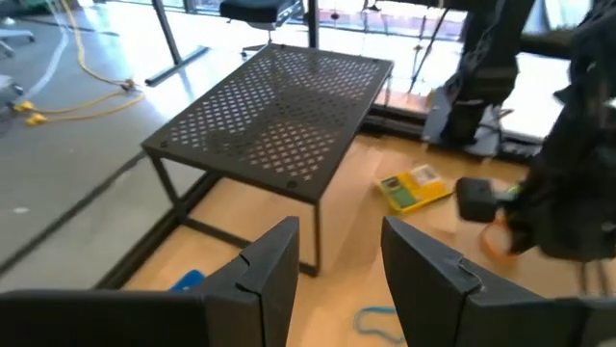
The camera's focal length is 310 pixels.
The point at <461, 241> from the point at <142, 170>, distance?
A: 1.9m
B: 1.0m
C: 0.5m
A
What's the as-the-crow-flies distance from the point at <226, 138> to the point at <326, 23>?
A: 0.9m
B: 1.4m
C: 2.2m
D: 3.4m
C
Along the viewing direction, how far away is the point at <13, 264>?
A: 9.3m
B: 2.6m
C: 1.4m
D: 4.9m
C
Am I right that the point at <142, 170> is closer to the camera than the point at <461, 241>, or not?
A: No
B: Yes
A
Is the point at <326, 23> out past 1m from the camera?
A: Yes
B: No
A
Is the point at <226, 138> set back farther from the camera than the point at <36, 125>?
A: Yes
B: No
B
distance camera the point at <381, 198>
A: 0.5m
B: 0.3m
A
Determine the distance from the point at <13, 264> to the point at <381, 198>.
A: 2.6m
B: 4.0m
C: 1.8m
C
